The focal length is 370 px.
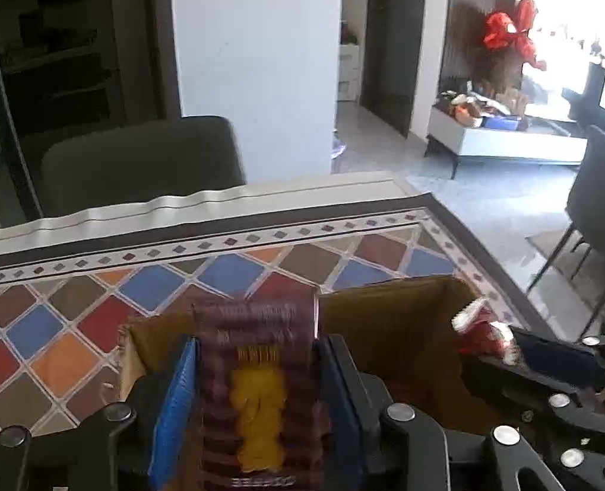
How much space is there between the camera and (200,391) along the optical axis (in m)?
0.107

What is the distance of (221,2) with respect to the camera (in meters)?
1.002

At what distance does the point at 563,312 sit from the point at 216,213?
1.667 m

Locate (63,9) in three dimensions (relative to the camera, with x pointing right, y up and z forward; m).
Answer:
(-1.995, 2.110, 2.173)

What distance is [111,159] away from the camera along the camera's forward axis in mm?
561

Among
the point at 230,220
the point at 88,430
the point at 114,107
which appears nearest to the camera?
the point at 88,430

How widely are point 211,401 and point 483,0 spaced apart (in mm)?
2792

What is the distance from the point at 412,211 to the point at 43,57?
10.517ft

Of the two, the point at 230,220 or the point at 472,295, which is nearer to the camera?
the point at 472,295

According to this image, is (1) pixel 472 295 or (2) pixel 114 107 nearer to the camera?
(1) pixel 472 295

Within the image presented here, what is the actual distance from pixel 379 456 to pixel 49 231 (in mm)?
614

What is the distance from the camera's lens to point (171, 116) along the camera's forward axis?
1.201m

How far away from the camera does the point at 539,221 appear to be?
200.9cm

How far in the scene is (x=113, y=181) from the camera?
56.9cm

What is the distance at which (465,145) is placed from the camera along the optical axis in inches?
83.91

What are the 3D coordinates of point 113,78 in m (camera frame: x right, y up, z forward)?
(-0.771, 0.711, 1.263)

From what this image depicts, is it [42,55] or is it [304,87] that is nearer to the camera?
[304,87]

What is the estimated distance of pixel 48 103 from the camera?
2.431 meters

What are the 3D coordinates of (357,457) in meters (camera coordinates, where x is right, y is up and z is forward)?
(0.013, -0.045, 0.068)

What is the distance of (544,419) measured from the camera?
0.095 meters

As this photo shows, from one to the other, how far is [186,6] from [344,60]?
2.550 m

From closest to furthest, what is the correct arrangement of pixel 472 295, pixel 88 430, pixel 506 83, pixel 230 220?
pixel 88 430 < pixel 472 295 < pixel 230 220 < pixel 506 83

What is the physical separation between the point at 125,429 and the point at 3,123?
1572 mm
